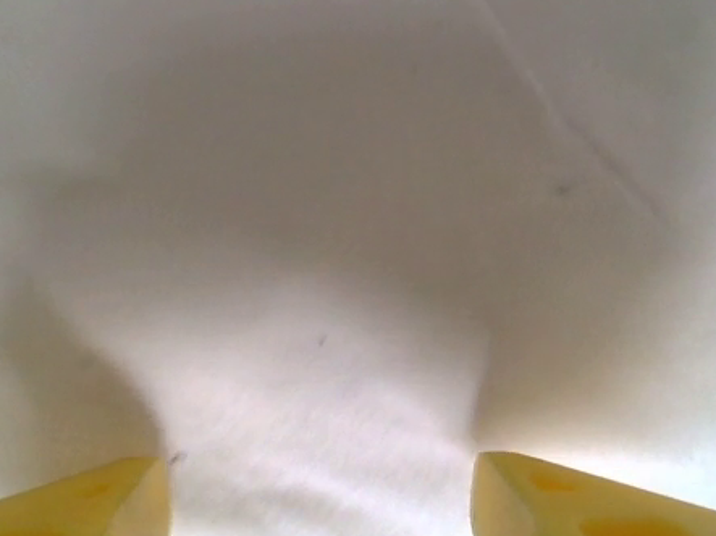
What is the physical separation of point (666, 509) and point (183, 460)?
0.070 m

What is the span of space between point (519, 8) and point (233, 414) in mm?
70

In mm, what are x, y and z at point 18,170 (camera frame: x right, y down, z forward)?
(-41, -12, 73)

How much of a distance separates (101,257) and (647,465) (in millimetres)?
96

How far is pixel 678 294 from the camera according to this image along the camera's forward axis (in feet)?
0.303

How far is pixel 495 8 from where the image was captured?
6.8 cm

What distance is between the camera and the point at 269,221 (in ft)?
0.263

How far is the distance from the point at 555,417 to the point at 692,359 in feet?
0.073

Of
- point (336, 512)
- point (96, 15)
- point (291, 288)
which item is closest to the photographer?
point (96, 15)

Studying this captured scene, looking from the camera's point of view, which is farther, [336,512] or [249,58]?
[336,512]

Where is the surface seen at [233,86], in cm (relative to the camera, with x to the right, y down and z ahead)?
(-1.4, -2.1, 7.0)

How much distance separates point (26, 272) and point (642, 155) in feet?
0.265

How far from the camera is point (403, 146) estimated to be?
0.250ft

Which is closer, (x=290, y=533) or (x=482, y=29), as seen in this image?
(x=482, y=29)

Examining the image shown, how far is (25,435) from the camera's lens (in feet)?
0.319

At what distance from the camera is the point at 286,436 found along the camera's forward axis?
0.334 ft

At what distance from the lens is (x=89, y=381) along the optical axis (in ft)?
0.302

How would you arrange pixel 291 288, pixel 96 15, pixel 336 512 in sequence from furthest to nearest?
1. pixel 336 512
2. pixel 291 288
3. pixel 96 15

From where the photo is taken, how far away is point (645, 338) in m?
0.096

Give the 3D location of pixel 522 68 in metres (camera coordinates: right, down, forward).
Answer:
(0.019, -0.023, 0.072)

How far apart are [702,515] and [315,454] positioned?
0.055 m

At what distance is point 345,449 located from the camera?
104mm

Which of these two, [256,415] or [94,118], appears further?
[256,415]
